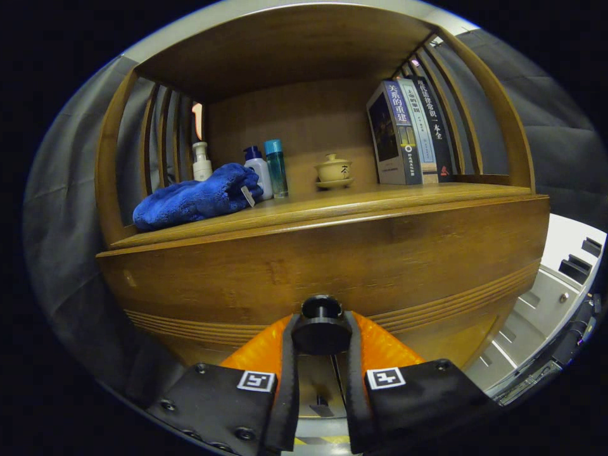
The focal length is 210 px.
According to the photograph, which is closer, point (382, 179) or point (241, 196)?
point (241, 196)

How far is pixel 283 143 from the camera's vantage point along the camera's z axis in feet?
1.653

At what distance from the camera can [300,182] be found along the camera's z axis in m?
0.528

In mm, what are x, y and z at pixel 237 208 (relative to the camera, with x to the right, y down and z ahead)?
(-90, -31, 270)

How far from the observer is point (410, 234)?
14.0 cm

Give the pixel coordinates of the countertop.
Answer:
(354, 199)

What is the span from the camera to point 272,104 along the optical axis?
18.74 inches

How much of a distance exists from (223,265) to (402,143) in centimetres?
34.8

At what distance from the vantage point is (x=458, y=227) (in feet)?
0.447

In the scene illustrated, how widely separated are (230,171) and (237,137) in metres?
0.290

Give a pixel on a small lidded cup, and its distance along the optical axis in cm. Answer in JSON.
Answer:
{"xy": [334, 171], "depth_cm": 42.3}

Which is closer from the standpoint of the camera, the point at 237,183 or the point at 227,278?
the point at 227,278

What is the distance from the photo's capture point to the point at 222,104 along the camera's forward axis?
47.9 centimetres

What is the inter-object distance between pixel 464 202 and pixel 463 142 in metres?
0.235

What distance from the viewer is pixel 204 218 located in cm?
24.6

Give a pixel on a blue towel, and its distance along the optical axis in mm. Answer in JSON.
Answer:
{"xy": [196, 199], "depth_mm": 229}

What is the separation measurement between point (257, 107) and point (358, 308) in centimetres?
59.5

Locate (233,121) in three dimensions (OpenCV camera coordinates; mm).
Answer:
(-207, -346, 494)

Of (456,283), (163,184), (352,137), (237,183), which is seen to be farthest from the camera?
(352,137)

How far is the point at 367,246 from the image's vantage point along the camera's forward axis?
14.3 centimetres
